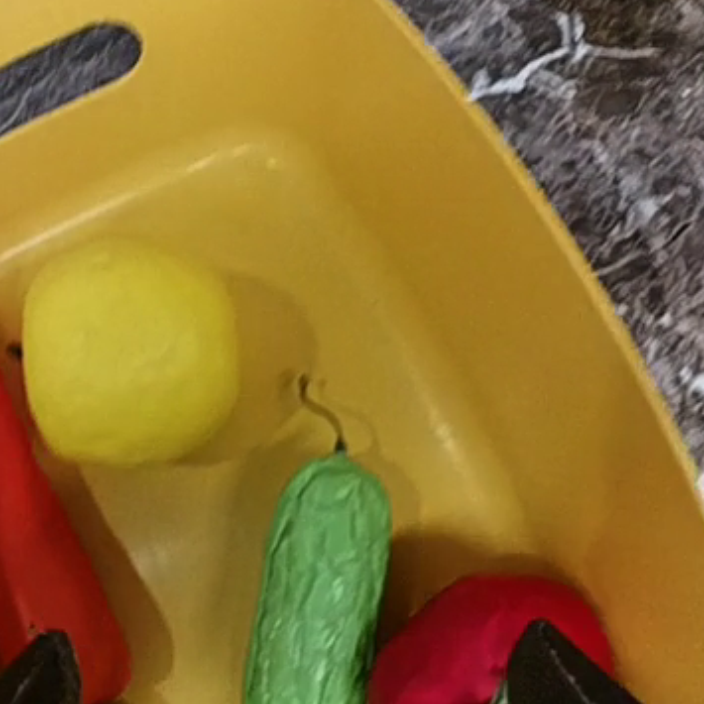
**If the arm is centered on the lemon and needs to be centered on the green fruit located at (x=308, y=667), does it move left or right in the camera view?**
Right.

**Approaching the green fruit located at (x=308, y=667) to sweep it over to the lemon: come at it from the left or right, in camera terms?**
Right.

